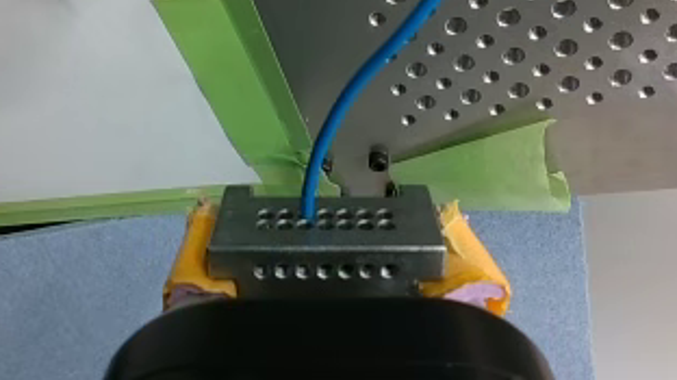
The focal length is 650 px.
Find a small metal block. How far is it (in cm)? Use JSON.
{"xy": [359, 252], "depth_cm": 10.3}
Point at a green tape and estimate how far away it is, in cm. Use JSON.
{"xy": [487, 172], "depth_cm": 30.9}
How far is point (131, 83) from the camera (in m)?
0.321
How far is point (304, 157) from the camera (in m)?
0.337
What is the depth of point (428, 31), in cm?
26.8
